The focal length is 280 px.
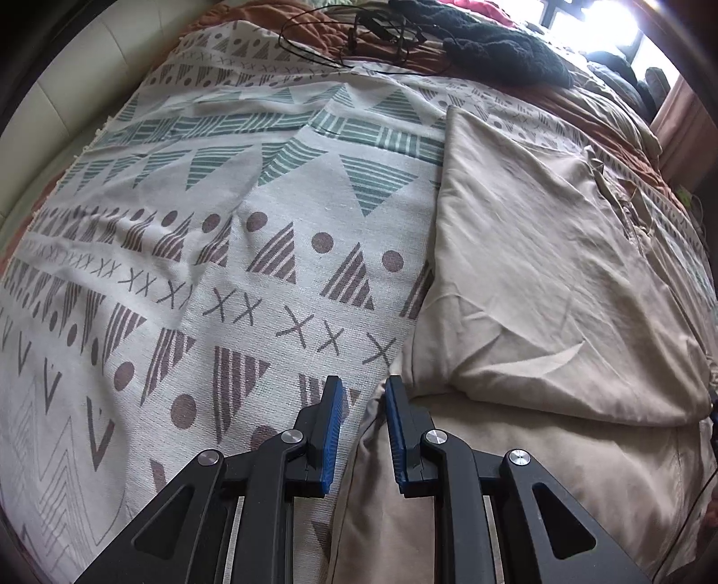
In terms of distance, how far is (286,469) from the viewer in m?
0.068

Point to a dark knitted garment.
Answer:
(502, 49)

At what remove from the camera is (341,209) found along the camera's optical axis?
0.588ft

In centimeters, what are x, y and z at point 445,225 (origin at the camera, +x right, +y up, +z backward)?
(5.5, 5.6, -16.6)

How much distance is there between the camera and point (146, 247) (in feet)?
0.489

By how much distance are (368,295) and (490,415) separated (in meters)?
0.092

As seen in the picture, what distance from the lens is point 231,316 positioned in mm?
129

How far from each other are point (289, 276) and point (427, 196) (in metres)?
0.127

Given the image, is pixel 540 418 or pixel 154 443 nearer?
pixel 154 443

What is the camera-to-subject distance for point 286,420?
11.1 centimetres

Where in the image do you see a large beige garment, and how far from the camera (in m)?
(538,279), 0.164 m

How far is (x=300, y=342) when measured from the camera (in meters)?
0.131

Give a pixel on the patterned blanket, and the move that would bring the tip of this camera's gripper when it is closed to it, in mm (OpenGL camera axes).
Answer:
(234, 215), offset (-83, 98, -29)

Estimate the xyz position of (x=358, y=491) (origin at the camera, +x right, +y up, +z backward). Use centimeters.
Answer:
(-0.1, -7.6, -10.0)

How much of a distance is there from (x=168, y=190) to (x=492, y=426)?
0.949 ft

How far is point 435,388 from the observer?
0.121m

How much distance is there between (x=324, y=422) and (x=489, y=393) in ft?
0.271

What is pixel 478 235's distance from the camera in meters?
0.169

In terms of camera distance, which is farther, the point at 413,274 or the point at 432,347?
the point at 413,274

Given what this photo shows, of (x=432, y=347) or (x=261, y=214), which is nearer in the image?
(x=432, y=347)

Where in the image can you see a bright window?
(597, 22)
